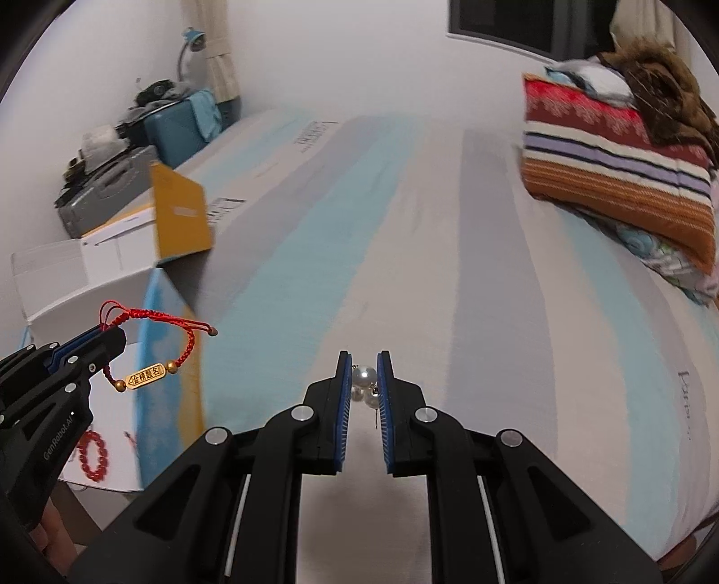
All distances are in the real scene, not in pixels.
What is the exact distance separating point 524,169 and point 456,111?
45.4 centimetres

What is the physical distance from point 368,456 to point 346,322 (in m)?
0.164

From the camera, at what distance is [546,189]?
0.599 meters

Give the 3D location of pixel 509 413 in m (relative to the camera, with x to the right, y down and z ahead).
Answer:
(0.157, 0.134, 0.256)

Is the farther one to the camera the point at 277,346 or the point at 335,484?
the point at 277,346

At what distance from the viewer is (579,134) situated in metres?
0.478

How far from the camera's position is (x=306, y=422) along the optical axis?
71mm

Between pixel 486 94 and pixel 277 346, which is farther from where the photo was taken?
pixel 486 94

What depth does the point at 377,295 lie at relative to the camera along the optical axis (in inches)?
14.72

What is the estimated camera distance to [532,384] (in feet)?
0.911

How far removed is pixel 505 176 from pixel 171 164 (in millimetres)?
1219

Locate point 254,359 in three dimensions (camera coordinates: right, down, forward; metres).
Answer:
(-0.133, 0.079, 0.302)

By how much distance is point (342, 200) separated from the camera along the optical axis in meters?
0.565

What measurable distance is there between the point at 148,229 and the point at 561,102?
1043 millimetres

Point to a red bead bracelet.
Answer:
(91, 454)

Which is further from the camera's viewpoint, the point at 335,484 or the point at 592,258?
the point at 592,258

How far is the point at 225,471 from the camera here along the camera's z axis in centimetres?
5.2

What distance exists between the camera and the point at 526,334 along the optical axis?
0.328 metres
